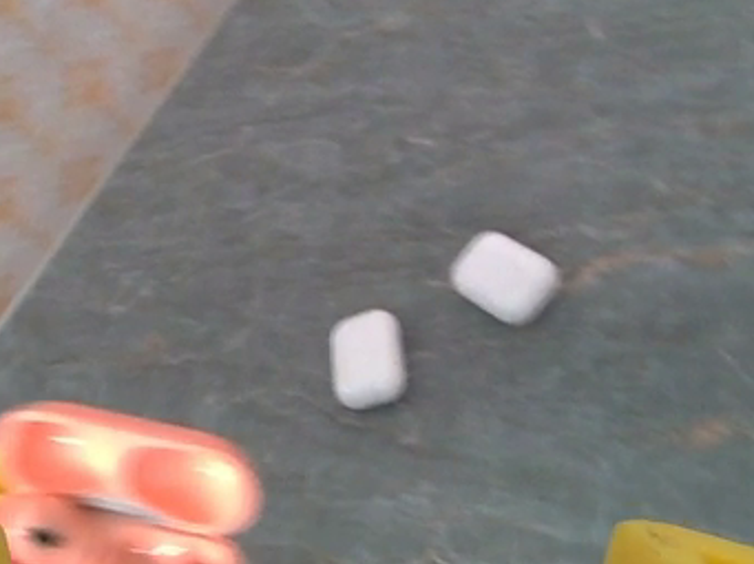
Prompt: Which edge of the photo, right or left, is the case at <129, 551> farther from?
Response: right

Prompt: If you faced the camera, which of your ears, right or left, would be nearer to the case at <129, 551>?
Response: right

